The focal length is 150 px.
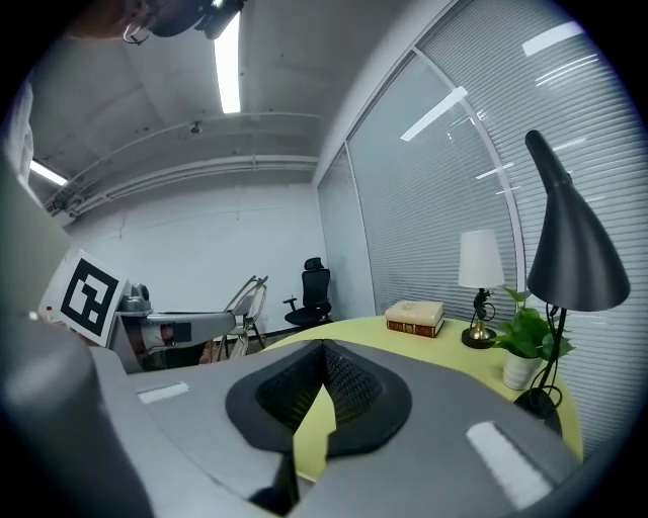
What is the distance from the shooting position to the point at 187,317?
0.404ft

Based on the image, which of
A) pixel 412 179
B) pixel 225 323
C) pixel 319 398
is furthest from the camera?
pixel 412 179

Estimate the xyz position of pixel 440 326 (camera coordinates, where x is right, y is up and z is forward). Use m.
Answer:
(0.491, -0.279, 0.527)

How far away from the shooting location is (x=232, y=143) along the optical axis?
2.002 m

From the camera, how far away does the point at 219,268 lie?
6.883 ft

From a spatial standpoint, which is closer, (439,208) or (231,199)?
(439,208)

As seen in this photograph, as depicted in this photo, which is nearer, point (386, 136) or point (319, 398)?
point (319, 398)

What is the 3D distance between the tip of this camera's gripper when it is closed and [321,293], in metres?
2.055

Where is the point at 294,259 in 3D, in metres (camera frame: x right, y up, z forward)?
(-0.485, 0.015, 2.398)

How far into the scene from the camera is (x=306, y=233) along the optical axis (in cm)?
247.8

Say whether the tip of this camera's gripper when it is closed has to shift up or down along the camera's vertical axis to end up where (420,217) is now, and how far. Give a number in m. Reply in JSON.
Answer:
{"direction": "up", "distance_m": 0.316}

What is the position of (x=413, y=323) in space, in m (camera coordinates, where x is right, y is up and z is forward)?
(0.359, -0.254, 0.543)

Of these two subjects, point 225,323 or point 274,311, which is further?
point 274,311

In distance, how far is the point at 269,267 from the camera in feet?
7.546

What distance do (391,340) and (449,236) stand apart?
1.979ft

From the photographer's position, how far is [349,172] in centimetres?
146.7

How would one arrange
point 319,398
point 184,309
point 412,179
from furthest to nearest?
1. point 184,309
2. point 412,179
3. point 319,398

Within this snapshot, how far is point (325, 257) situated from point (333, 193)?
1037 millimetres

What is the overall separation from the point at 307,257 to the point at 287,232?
1.725 feet

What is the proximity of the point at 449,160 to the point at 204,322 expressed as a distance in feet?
3.475

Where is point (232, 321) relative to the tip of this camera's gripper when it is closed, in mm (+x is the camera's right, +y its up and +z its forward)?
(-113, -26, 67)

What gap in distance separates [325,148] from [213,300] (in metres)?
2.825

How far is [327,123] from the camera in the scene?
170.2cm

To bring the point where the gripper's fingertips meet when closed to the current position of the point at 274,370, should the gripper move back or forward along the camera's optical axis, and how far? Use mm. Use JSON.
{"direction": "back", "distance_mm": 48}

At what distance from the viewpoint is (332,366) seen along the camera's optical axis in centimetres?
8.5

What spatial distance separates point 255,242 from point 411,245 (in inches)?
84.60

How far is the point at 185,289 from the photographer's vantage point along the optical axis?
6.252 ft
